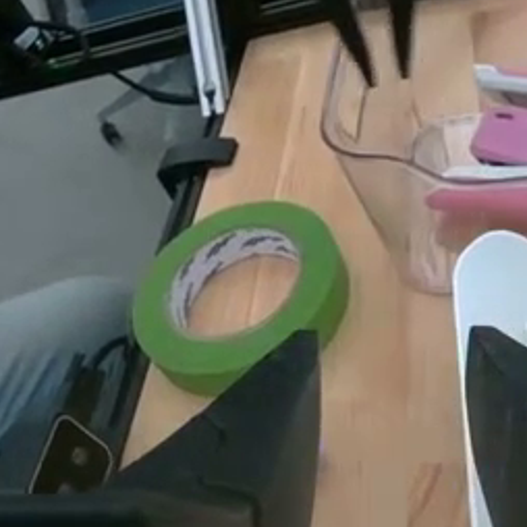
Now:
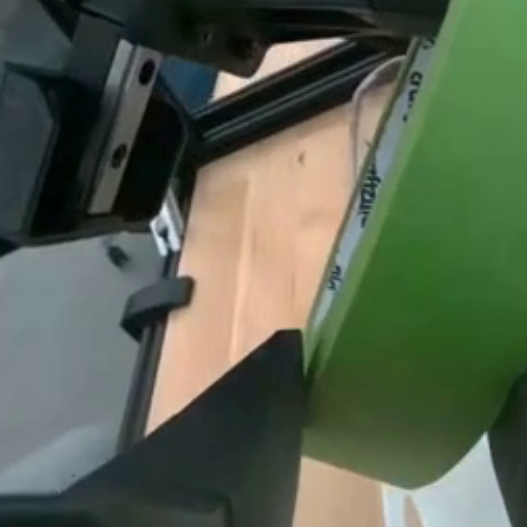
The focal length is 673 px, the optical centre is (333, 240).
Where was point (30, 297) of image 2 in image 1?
[14, 157]
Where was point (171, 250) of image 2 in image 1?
[214, 112]
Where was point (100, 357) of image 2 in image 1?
[80, 229]
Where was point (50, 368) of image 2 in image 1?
[27, 230]
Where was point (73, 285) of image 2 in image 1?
[61, 153]
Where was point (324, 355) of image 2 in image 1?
moved
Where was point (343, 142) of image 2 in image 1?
hidden
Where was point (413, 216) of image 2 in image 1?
moved
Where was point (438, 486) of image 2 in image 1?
hidden
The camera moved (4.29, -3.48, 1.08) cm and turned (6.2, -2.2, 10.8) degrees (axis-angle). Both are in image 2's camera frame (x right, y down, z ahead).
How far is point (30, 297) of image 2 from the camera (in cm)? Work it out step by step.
Same point in image 1: (14, 157)
Lens distortion: small
With the camera's turn undone = (14, 157) rotated by (-6.2, 2.2, -10.8) degrees = (43, 288)
Shift in x = 43 − 30 = 13 px
Pixels from centre = 43 − 333 = -290 px
Depth = (focal length × move right − pixels from centre × move ahead) ÷ shift = (673 × 4.29 − (-290) × 1.08) ÷ 13 = (2887.17 − (-313.2)) ÷ 13 = 3200.37 ÷ 13 = 246.2 cm
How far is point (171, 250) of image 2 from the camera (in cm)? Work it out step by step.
Same point in image 1: (214, 112)
Lens distortion: small
With the camera's turn undone = (214, 112) rotated by (-6.2, 2.2, -10.8) degrees = (227, 208)
Shift in x = 227 − 171 = 56 px
Pixels from centre = 227 − 333 = -106 px
Depth = (focal length × move right − pixels from centre × move ahead) ÷ shift = (673 × 4.29 − (-106) × 1.08) ÷ 56 = (2887.17 − (-114.48)) ÷ 56 = 3001.65 ÷ 56 = 53.6 cm
